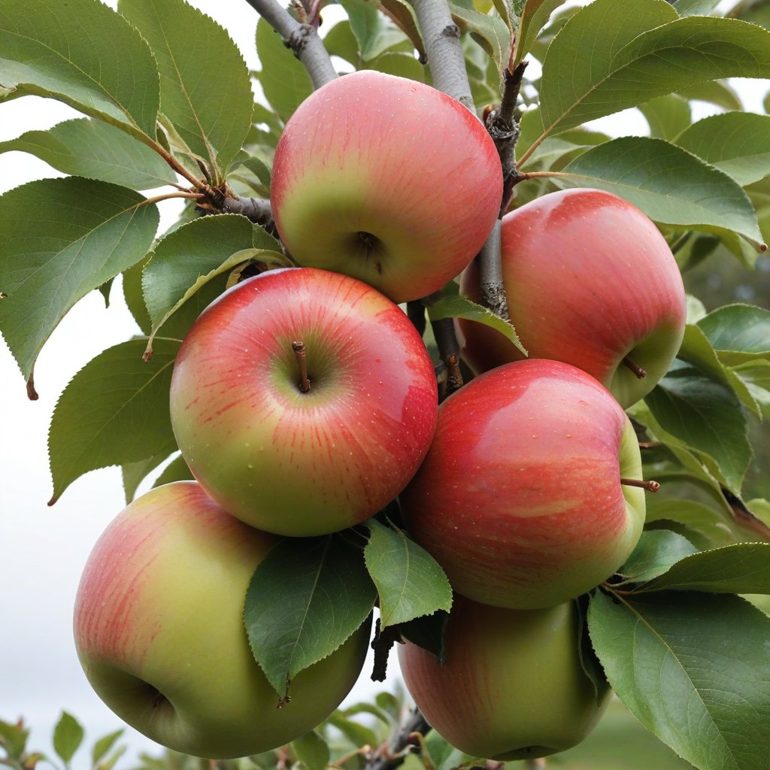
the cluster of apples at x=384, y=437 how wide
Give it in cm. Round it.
around 18 centimetres

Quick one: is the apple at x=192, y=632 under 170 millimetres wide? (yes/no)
yes

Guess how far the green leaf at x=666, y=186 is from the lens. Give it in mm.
around 418 millimetres

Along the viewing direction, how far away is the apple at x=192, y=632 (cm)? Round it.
around 35 centimetres

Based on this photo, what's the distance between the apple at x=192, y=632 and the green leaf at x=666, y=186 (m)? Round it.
around 0.21 metres

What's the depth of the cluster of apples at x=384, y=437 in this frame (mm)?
around 338 millimetres

